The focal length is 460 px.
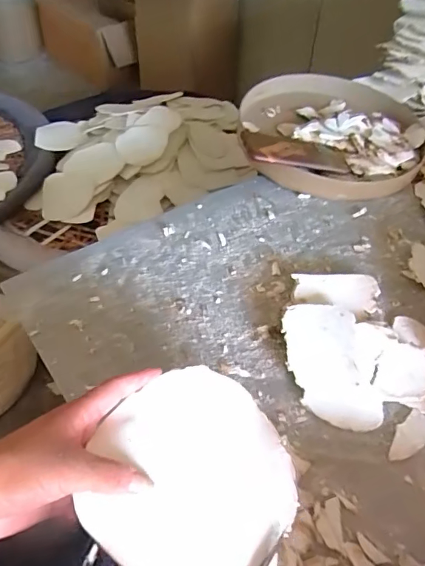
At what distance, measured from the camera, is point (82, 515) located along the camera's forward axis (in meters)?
0.294

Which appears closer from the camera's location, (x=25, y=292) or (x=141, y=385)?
(x=141, y=385)

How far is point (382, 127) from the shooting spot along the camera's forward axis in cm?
71.6

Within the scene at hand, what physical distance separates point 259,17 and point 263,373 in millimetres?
1570

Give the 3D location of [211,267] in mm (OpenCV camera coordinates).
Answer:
(-1, -19, 563)

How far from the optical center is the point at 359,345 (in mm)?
463

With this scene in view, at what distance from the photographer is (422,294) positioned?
541mm

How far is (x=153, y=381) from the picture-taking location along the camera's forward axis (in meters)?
0.376

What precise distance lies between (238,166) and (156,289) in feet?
2.172

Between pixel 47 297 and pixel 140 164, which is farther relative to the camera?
pixel 140 164

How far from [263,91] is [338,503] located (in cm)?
65.0

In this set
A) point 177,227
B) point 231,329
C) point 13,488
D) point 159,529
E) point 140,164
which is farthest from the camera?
point 140,164

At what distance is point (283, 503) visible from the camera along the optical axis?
331 mm

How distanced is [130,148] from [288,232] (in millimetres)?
599

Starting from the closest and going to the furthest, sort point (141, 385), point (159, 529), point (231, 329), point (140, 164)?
1. point (159, 529)
2. point (141, 385)
3. point (231, 329)
4. point (140, 164)

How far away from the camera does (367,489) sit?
392mm

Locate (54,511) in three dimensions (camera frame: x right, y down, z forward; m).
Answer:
(-0.106, 0.154, 0.319)

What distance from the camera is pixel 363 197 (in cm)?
66.1

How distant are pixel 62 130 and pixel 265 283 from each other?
0.963 metres

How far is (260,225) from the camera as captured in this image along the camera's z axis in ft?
2.038

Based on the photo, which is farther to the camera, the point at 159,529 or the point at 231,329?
the point at 231,329

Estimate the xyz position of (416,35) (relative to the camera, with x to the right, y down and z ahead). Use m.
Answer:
(0.357, -0.433, 0.790)

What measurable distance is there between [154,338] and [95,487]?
0.687 feet
